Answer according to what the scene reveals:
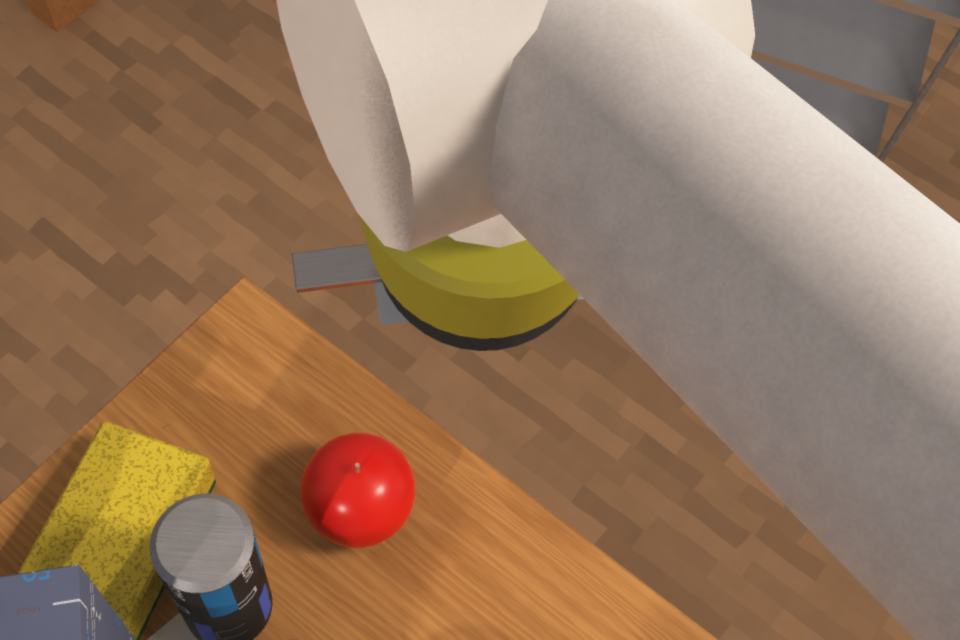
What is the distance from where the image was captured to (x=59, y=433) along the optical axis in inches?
63.21

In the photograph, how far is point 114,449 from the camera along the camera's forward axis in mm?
728

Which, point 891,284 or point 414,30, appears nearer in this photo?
point 891,284

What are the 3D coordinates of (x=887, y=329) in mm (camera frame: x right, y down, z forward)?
(52, 1, 152)

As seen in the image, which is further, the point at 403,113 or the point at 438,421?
the point at 438,421

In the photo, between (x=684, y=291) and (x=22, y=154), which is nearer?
(x=684, y=291)

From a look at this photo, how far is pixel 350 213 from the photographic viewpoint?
1809 mm

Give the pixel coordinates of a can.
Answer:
[212,567]

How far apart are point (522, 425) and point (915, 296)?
1519 millimetres

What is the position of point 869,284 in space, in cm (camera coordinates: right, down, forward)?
(5.1, -0.5, 15.4)

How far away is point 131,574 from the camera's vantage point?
0.692 m

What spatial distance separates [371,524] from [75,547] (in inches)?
6.88

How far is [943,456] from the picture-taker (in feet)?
0.475

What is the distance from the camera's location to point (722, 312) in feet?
0.537

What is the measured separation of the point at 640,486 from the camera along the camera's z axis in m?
1.635

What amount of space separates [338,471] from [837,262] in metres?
0.572

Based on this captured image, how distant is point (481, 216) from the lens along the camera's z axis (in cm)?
20.9

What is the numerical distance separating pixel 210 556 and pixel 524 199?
46.0 cm
